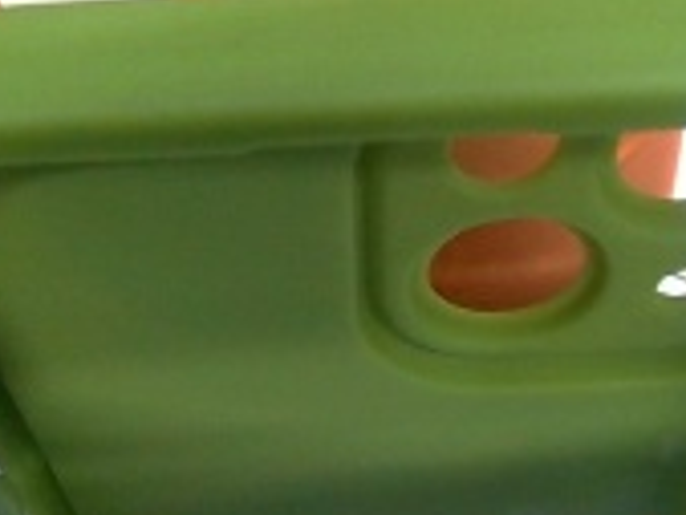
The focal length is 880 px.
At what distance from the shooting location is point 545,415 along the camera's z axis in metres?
0.08

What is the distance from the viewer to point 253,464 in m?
0.08

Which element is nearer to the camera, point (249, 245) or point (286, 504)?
point (249, 245)

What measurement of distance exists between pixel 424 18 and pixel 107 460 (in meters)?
0.05

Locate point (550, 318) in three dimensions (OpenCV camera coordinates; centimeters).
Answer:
(1.7, 0.5, 7.5)

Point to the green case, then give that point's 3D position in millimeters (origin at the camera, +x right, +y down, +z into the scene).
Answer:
(237, 403), at (-9, 13, 77)

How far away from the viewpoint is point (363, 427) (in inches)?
3.14

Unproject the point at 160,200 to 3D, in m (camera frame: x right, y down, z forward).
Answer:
(-0.013, -0.004, 0.060)

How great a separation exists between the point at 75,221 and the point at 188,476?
1.29 inches

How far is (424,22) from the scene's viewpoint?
5.3 cm

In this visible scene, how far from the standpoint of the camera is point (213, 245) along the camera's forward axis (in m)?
0.06

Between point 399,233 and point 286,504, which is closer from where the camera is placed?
point 399,233

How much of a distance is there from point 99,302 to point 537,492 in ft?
0.15

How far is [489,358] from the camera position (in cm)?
7.6

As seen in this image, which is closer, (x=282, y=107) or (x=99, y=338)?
(x=282, y=107)

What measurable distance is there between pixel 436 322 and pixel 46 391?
0.03 meters

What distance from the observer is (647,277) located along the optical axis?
70mm

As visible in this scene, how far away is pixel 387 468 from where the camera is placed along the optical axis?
0.08 meters
